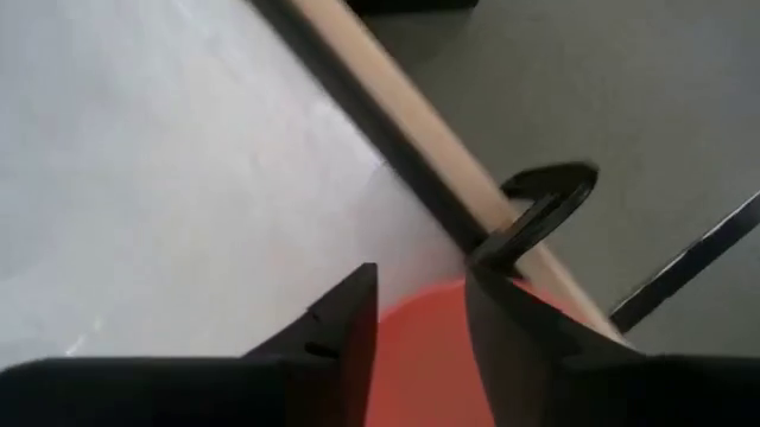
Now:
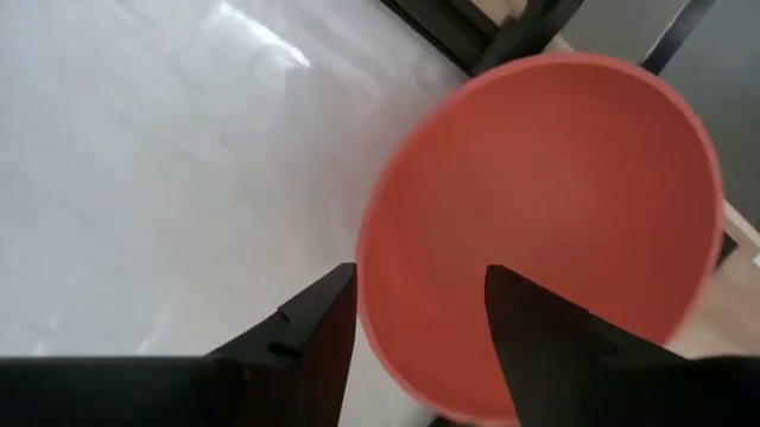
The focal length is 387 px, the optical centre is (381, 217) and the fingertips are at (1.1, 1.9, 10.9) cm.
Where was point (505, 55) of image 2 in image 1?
[486, 259]
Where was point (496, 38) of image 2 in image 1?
[485, 242]
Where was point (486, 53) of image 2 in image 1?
[476, 249]
